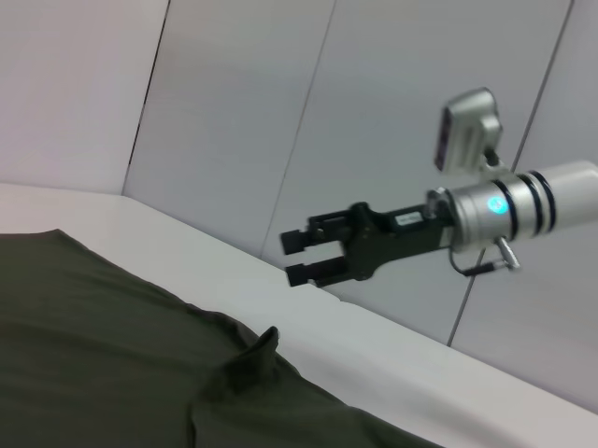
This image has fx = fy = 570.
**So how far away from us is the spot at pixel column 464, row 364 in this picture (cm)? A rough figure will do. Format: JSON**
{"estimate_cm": 81}

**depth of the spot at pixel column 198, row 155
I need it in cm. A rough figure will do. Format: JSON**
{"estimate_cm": 114}

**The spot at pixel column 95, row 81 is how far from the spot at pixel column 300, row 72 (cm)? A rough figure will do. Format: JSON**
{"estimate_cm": 40}

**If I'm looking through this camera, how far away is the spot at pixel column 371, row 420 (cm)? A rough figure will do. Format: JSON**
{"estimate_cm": 52}

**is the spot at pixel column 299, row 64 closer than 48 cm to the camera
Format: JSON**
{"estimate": false}

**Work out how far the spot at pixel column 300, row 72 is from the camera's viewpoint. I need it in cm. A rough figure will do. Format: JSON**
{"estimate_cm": 102}

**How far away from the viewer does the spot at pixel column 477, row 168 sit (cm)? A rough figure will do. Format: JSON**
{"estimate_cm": 52}

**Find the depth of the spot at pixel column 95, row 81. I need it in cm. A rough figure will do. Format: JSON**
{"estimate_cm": 109}

